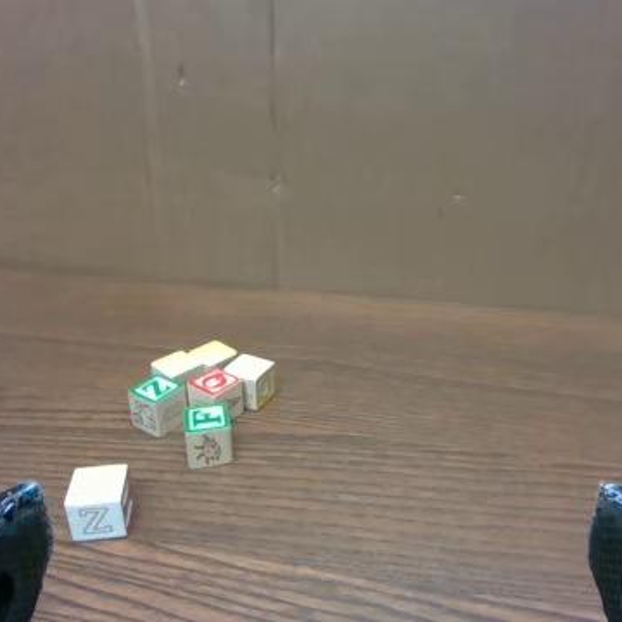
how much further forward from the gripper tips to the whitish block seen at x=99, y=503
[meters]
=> 0.166 meters.
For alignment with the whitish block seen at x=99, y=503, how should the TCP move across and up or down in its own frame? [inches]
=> 4.8 inches to the left, 6.2 inches down.
